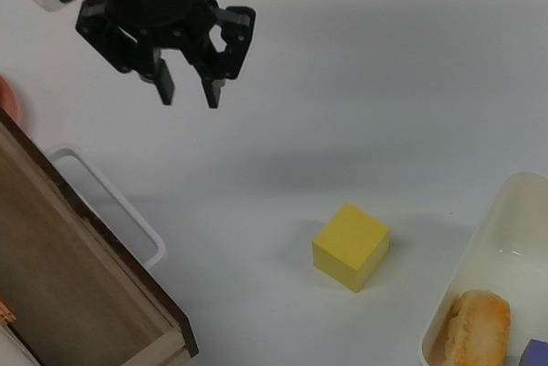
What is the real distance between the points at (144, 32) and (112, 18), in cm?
2.7
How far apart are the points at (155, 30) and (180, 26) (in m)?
0.02
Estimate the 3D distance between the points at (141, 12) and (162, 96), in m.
0.14
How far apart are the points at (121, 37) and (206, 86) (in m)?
0.08
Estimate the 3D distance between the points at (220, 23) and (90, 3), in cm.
10.5
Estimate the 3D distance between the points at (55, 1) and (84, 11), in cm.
12.3
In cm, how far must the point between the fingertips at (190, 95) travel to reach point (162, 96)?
2.5
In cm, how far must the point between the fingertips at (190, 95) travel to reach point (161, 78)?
3.5
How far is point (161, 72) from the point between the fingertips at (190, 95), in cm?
3.7
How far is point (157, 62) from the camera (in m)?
0.67
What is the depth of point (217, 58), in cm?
65.9
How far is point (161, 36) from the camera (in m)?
0.62
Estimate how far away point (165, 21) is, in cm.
57.1
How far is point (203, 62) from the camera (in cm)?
64.0
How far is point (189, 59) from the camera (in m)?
0.63
